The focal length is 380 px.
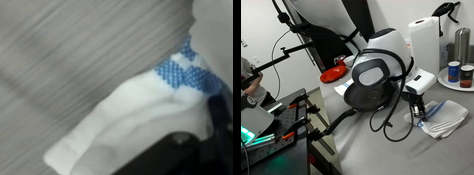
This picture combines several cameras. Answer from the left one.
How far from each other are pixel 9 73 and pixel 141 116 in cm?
6.5

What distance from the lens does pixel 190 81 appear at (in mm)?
170

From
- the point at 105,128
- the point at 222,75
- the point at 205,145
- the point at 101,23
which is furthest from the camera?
the point at 105,128

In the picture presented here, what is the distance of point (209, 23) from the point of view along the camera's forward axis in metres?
0.148

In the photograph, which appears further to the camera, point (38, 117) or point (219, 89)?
point (38, 117)

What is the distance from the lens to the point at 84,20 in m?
0.169

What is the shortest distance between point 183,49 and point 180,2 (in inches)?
0.82

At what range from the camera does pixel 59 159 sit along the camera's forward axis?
215 millimetres

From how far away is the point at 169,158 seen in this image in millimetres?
110

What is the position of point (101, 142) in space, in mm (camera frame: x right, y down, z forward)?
(-7, 28, 200)

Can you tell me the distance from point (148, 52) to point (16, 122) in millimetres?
81

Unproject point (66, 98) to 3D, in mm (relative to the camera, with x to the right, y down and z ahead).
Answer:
(-24, 5, 197)

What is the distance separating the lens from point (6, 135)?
0.709 ft

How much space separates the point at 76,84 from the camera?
0.191m

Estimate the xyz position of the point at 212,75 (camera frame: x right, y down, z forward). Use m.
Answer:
(0.042, -0.005, 0.164)

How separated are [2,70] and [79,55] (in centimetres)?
3.8

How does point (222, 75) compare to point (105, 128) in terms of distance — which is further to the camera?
point (105, 128)

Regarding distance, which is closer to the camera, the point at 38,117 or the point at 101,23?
the point at 101,23

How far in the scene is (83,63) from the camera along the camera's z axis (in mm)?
183

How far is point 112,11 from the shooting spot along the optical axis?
164 mm

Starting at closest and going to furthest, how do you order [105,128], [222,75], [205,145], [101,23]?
[205,145] → [222,75] → [101,23] → [105,128]

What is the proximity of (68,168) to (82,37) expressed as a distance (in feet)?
0.266
